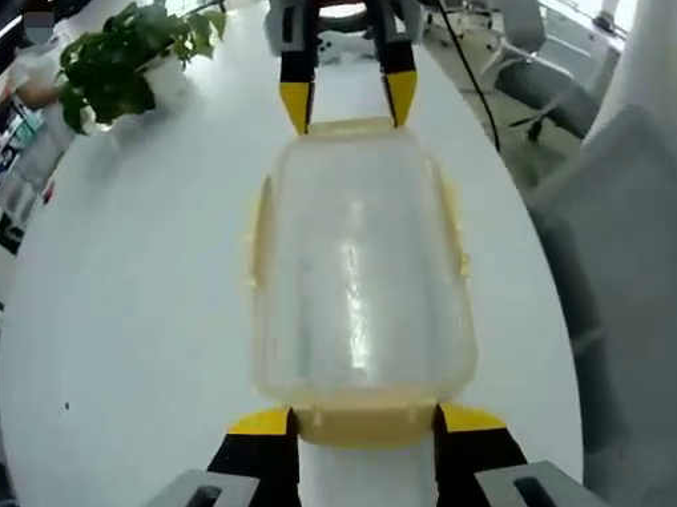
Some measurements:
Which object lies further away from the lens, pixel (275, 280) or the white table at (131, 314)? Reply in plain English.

My answer is the white table at (131, 314).

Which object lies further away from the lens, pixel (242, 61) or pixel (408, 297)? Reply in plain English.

My answer is pixel (242, 61).

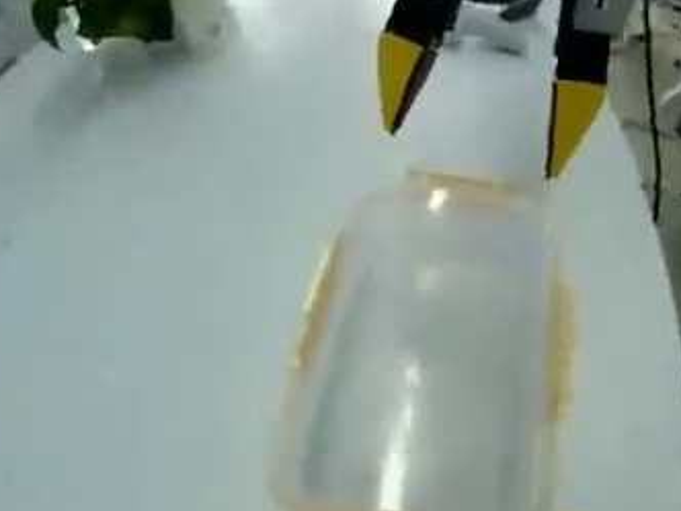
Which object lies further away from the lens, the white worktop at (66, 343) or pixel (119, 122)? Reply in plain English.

My answer is pixel (119, 122).

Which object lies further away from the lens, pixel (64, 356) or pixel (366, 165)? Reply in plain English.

My answer is pixel (366, 165).

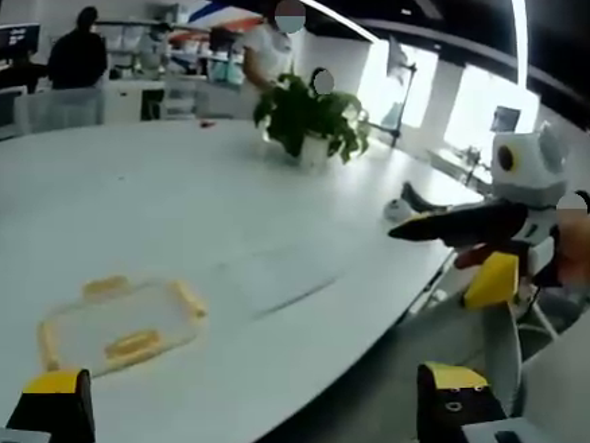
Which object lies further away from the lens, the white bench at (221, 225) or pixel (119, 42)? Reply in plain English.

My answer is pixel (119, 42).

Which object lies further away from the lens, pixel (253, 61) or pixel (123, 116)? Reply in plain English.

My answer is pixel (123, 116).

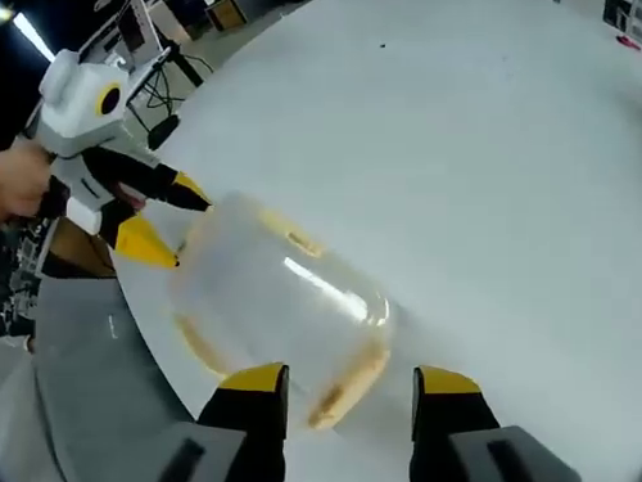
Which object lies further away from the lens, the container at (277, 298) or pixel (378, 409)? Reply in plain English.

My answer is the container at (277, 298).

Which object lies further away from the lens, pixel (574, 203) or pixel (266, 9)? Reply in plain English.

My answer is pixel (266, 9).

